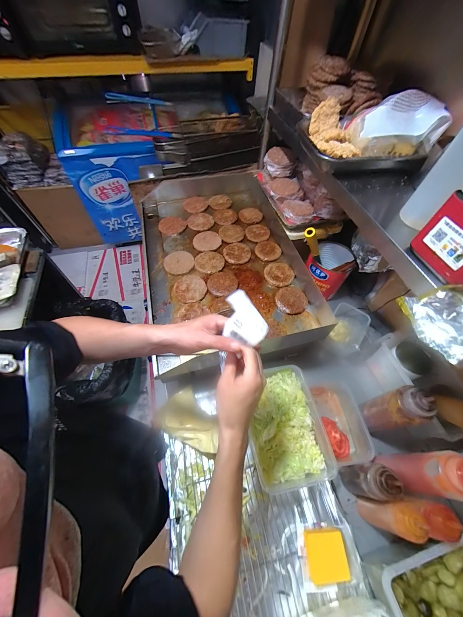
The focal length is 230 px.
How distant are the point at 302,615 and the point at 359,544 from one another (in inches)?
7.02

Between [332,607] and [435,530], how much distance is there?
0.254 metres

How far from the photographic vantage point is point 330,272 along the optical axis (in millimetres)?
770

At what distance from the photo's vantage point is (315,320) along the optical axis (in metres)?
0.661

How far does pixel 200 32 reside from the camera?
1.037m

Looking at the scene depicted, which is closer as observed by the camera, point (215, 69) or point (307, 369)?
point (307, 369)

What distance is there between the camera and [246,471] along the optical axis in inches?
23.07

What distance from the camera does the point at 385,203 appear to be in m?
0.573

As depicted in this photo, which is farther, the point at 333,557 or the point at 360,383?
the point at 360,383

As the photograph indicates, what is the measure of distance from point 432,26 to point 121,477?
3.830 ft

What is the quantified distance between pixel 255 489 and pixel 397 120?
0.890 meters

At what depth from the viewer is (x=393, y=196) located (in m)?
0.559

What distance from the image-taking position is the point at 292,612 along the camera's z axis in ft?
1.509

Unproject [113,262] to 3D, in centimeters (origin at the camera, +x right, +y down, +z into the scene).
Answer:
(-92.7, -36.1, 180.2)

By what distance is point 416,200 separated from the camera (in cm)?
42.9

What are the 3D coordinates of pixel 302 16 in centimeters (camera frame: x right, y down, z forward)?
(20.5, -84.4, 66.5)

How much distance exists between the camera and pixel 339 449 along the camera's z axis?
23.86 inches

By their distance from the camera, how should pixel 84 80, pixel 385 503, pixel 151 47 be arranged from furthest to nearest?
pixel 84 80
pixel 151 47
pixel 385 503

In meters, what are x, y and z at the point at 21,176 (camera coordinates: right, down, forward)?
(-1.237, -0.779, 1.353)

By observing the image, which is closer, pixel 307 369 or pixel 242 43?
pixel 307 369

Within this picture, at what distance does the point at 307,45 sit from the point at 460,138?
28.72 inches

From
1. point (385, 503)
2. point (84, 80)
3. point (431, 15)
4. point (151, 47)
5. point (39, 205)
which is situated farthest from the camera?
point (39, 205)

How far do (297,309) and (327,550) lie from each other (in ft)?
1.790
